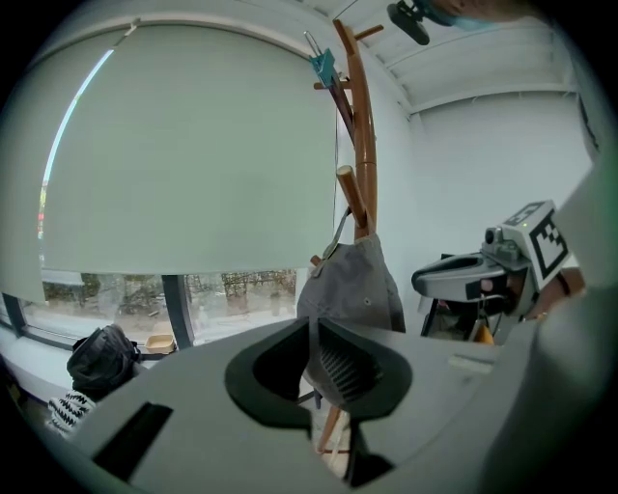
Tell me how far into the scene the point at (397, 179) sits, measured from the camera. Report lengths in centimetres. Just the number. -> 116.3
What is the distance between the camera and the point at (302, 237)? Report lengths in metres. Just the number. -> 0.845
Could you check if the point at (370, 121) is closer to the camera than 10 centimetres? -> nope
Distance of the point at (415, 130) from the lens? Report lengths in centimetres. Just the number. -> 119.9
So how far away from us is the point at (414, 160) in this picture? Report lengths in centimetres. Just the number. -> 125.7
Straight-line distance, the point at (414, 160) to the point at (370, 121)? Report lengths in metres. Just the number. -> 1.633
